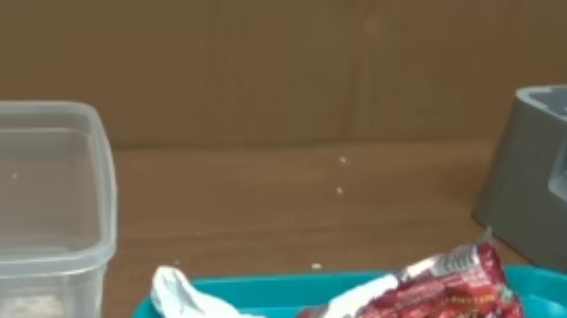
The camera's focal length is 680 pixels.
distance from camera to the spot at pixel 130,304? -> 40.0 centimeters
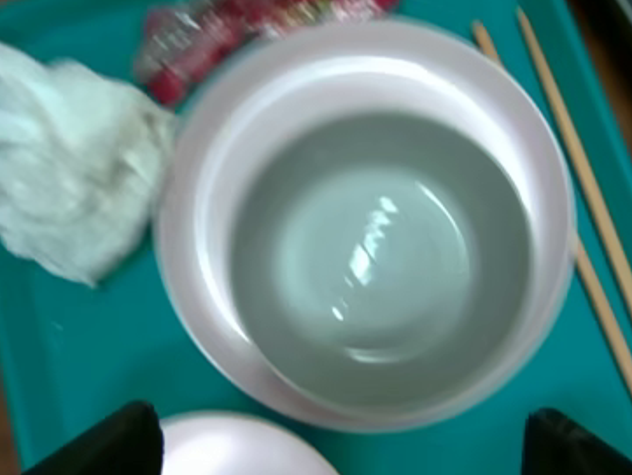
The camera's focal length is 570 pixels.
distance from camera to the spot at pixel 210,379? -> 26.8 centimeters
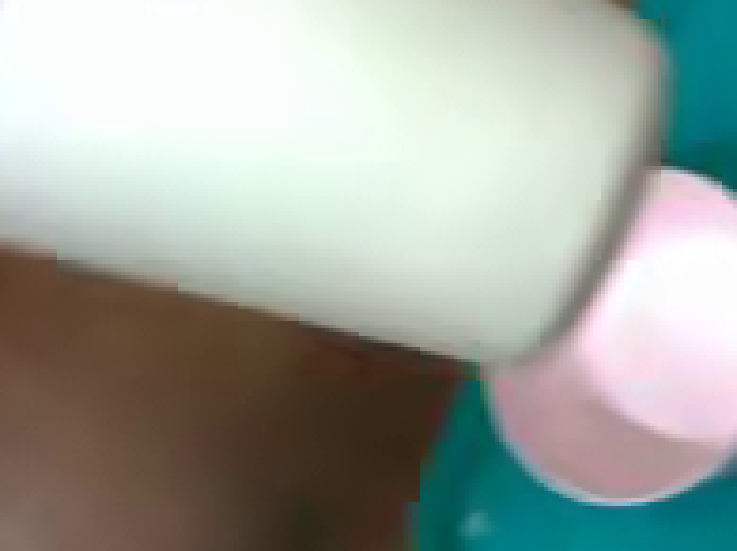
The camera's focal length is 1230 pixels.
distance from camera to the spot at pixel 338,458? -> 56.1 centimeters
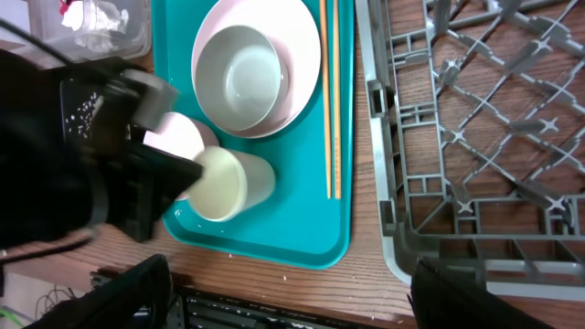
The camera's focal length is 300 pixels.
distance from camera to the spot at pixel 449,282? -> 7.4 centimeters
